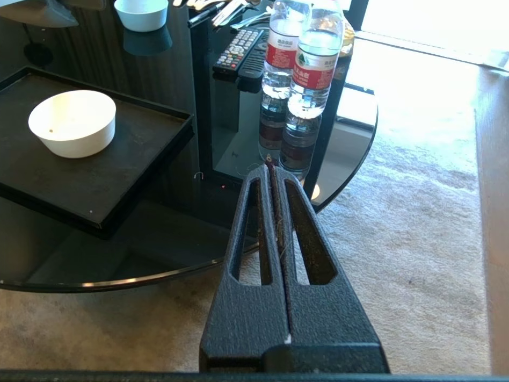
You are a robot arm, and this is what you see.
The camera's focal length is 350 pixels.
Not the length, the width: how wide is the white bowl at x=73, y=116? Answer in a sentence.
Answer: Edge to edge, the white bowl at x=73, y=116 spans 12.0 cm.
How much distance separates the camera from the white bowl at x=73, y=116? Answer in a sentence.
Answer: Along the camera's viewing axis, the white bowl at x=73, y=116 is 54.4 cm out.
